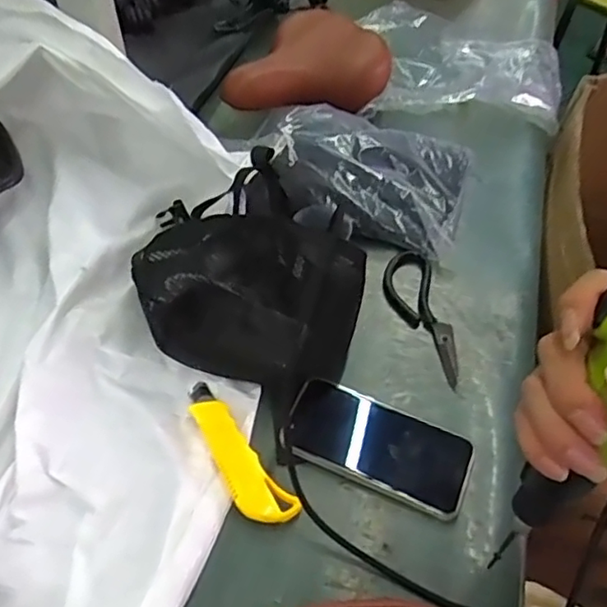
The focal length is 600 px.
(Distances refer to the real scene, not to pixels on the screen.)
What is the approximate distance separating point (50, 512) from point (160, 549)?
0.100 meters

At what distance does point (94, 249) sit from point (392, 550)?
1.312ft

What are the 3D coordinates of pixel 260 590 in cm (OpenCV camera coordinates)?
(-3.4, 22.3, 46.7)

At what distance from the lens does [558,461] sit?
31.5 cm

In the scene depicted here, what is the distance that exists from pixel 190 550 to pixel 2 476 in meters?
0.168

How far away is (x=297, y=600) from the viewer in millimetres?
462

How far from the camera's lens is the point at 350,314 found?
1.867ft

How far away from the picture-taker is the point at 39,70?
67.9cm

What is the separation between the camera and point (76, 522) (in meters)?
0.493

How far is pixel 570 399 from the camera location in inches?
11.97

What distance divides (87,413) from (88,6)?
39.7cm

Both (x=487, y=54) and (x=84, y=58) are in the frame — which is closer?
(x=84, y=58)

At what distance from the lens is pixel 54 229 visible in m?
0.601

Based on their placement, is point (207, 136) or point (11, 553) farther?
point (207, 136)

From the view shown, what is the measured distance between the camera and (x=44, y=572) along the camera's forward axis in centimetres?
47.8

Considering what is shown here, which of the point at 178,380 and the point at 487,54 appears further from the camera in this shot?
the point at 487,54

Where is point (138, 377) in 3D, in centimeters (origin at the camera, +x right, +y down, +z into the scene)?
(-15.6, 7.0, 56.8)

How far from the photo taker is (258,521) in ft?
1.604

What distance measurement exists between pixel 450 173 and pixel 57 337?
1.616 ft

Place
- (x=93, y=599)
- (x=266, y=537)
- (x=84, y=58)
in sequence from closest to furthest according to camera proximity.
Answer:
1. (x=93, y=599)
2. (x=266, y=537)
3. (x=84, y=58)

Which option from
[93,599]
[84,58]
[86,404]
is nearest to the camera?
[93,599]

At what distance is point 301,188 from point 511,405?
327 mm

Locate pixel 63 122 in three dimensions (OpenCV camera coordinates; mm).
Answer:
(-282, -213, 707)
